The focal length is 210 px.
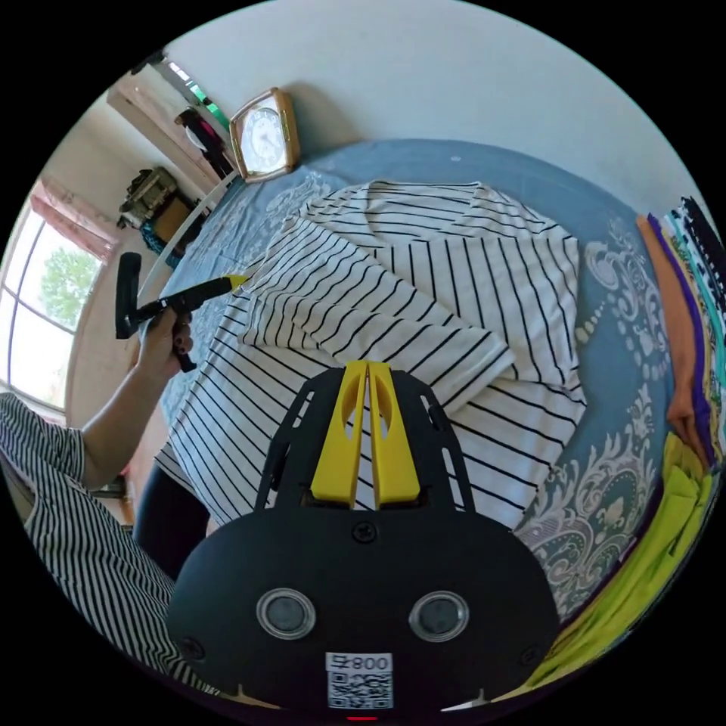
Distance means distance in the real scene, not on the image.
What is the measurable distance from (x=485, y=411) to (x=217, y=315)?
722mm

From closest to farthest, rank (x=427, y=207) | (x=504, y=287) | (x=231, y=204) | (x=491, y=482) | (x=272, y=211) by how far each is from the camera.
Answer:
1. (x=491, y=482)
2. (x=504, y=287)
3. (x=427, y=207)
4. (x=272, y=211)
5. (x=231, y=204)

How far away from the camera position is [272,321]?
17.22 inches

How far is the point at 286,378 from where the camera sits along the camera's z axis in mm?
387

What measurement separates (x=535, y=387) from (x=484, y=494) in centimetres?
16.8

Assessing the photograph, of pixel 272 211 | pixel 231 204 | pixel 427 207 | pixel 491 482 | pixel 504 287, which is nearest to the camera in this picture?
pixel 491 482

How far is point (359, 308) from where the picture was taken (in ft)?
1.224

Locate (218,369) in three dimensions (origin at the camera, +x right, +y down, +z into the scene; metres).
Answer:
(-0.378, -0.003, 0.470)

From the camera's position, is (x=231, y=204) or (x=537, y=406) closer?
(x=537, y=406)

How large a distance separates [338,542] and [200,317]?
0.833 m

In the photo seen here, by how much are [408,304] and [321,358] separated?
0.180 meters

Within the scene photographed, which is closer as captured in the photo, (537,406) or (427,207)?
(537,406)

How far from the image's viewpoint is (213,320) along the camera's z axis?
1.800 feet

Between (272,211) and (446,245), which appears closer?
(446,245)

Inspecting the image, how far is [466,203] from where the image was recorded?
1.199 feet

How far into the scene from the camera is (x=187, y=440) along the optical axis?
444 mm

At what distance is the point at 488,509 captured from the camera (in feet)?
0.735

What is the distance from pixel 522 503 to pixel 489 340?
0.237 metres

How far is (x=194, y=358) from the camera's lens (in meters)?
0.533

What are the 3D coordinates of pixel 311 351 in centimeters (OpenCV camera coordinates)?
(-9.9, -3.6, 38.4)

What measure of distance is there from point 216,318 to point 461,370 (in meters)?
0.669

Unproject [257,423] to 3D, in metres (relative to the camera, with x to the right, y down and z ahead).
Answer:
(-0.215, 0.104, 0.382)

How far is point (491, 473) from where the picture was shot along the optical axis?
23.8 centimetres
